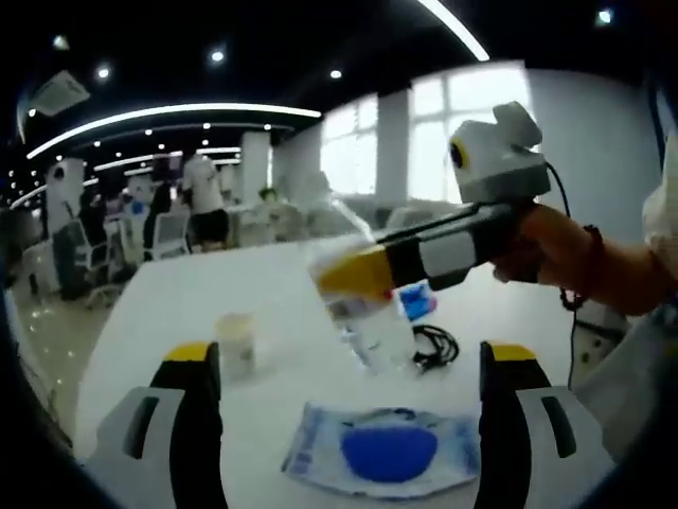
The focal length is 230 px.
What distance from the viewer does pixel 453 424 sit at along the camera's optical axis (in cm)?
19.2

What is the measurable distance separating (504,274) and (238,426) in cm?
32.8

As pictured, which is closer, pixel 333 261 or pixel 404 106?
pixel 333 261

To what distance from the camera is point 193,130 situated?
404.9cm

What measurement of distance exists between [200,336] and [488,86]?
117.26 inches

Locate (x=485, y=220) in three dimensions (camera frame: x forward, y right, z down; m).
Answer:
(0.111, 0.079, -0.017)

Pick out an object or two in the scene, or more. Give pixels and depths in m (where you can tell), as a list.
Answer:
- bottle (371,322): 0.155 m
- white-and-blue flat packet (387,461)
- black coiled cable (435,345)
- paper cup (235,341): 0.257 m
- small blue packet (416,302): 0.502 m
- white table (159,308): 0.408 m

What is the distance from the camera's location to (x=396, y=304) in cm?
16.1

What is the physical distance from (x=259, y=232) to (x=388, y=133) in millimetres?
2321

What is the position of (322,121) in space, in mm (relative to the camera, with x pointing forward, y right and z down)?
(4311, -535, -2768)

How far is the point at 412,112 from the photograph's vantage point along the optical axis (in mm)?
2554

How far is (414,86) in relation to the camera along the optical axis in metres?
2.402

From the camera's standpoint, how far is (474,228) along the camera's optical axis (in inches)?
4.40

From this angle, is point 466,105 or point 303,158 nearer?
point 466,105

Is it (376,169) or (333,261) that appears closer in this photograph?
(333,261)

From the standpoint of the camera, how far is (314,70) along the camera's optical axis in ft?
8.893

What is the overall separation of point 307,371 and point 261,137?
604.5cm

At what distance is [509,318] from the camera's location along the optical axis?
423 millimetres
